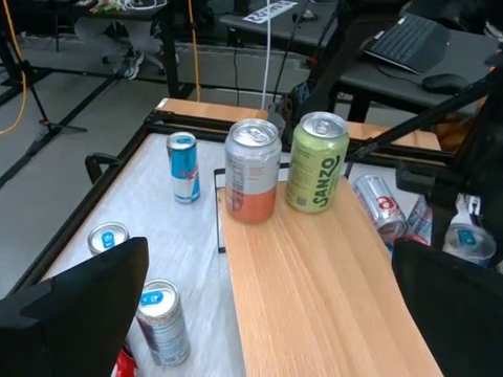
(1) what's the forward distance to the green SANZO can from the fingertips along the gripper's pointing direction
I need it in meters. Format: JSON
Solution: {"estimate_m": 0.282}
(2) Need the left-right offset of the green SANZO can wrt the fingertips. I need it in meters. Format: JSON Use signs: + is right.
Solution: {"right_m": 0.084}
